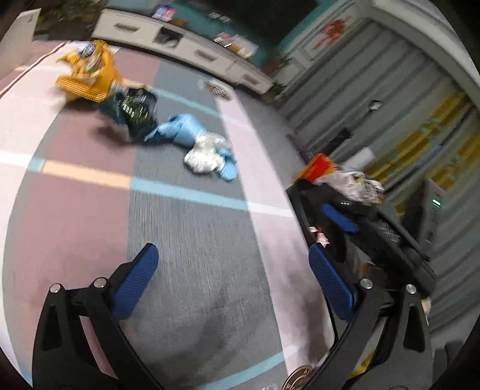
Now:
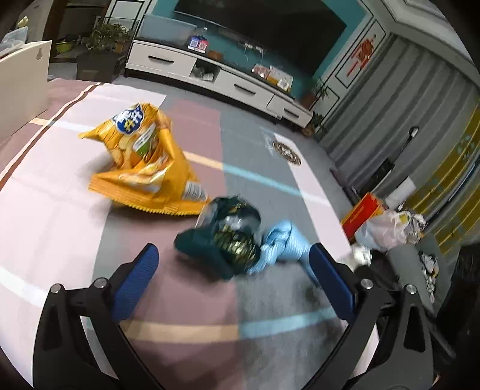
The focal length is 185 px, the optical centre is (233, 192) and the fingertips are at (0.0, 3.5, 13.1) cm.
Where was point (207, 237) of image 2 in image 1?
[114, 101]
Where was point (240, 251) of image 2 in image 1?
[135, 114]
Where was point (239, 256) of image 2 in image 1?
[134, 116]
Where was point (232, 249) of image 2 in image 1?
[129, 111]
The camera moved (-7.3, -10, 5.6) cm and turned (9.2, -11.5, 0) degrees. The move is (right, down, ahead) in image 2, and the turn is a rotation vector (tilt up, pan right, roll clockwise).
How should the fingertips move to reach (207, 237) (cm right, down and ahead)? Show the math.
Same point in image 1: (114, 101)
Lens distortion: too large to triangulate
Estimated depth ≈ 12.0 cm
Right of the camera = (x - centre x) × depth / focal length = (207 - 233) × 12.0 / 185 = -1.7 cm
Down from the camera = (y - centre y) × depth / focal length = (237 - 192) × 12.0 / 185 = 2.9 cm
From the fingertips = (right, down, depth) - fingertips = (-1.7, 2.9, 12.0) - (0.0, 3.5, 13.1) = (-1.7, -0.6, -1.1) cm
Between the fingers? yes
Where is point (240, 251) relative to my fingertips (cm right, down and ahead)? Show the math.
Same point in image 1: (135, 114)
Lens distortion: too large to triangulate
Estimated depth ≈ 13.6 cm
Right of the camera ≈ 0.6 cm
Down from the camera ≈ 4.5 cm
From the fingertips = (right, down, depth) - fingertips = (0.6, 4.5, 13.6) - (0.0, 3.5, 13.1) = (0.6, 1.0, 0.5) cm
Between the fingers? maybe
